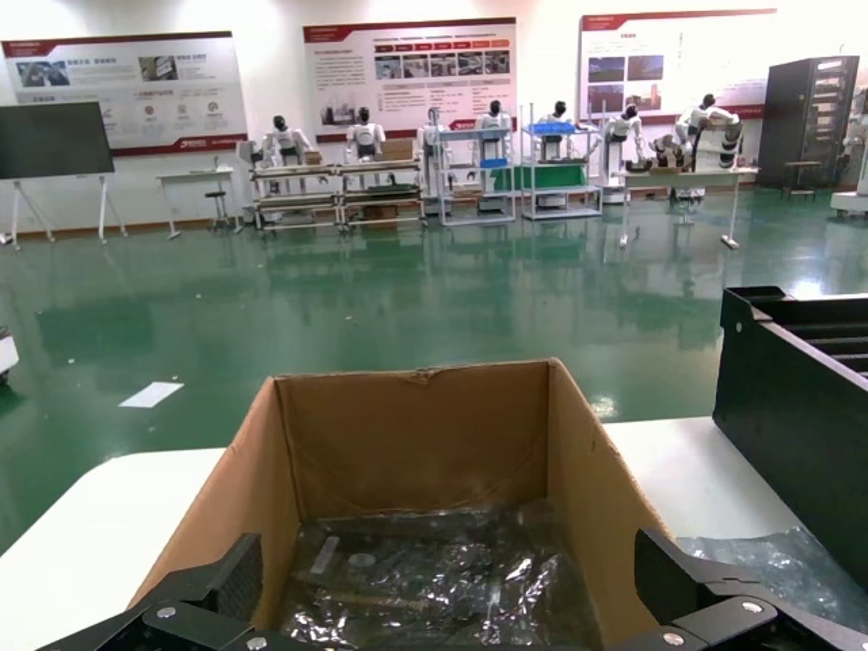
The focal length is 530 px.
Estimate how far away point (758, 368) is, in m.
0.516
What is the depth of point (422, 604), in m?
0.380
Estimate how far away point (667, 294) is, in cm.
355.0
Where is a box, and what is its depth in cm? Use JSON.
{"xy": [342, 444], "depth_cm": 46.4}
